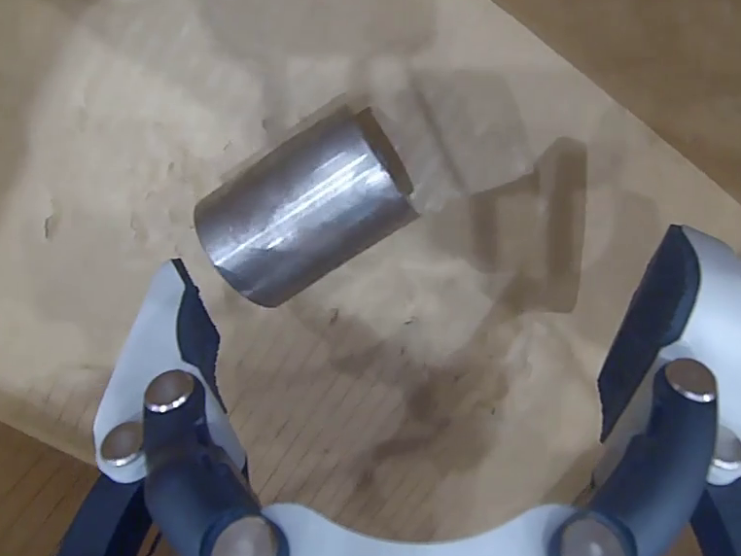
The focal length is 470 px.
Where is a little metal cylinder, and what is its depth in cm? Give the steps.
Position in the image: (304, 207)
Edge pixels: (269, 152), (341, 265)
Size in the image = sqrt((341 - 269)^2 + (265 - 152)^2) = 134 px
Real size: about 3.6 cm
Depth = focal length * real size / size in the image = 470 * 3.6 / 134 = 12.6 cm
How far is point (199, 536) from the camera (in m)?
0.063
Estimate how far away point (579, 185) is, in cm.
16.5
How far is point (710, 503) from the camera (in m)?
0.078
